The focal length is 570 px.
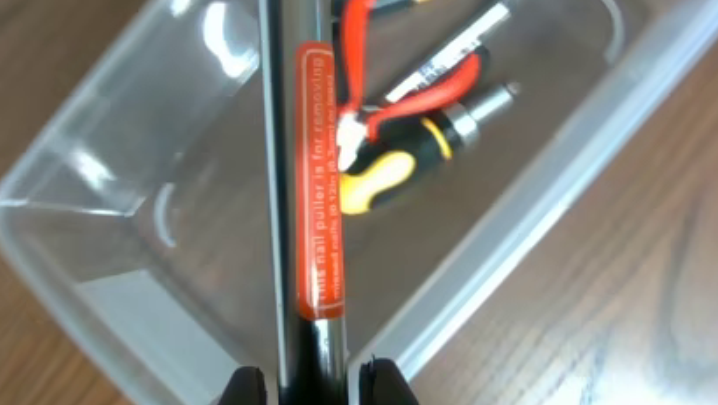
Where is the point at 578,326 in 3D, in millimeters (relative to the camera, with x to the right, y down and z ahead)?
(118, 67, 311)

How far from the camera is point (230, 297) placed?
332 mm

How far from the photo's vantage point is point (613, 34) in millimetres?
317

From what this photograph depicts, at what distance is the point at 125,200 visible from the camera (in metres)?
0.336

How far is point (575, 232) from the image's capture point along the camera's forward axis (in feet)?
1.029

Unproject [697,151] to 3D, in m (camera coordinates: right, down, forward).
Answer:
(0.181, -0.027, 0.309)

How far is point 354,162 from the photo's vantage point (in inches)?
12.05

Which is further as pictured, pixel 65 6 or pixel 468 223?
pixel 65 6

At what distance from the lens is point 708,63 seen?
1.018ft

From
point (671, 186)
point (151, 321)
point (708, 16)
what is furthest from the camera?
point (671, 186)

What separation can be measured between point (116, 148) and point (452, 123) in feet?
0.580

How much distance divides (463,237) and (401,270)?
3.9 centimetres

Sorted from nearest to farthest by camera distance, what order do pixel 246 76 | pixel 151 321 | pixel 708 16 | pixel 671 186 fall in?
pixel 708 16
pixel 151 321
pixel 671 186
pixel 246 76

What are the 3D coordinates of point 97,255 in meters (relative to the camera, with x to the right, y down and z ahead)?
(-0.137, 0.027, 0.291)

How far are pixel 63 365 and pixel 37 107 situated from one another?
6.40 inches

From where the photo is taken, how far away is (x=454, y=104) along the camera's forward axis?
31.3 cm

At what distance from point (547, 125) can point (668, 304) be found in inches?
4.48

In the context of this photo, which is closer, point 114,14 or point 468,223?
point 468,223

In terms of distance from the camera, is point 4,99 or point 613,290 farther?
point 4,99

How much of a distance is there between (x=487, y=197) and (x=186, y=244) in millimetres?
178

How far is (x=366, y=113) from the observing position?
0.314 m

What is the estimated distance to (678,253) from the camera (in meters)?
0.307

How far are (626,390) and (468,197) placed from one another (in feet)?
0.428
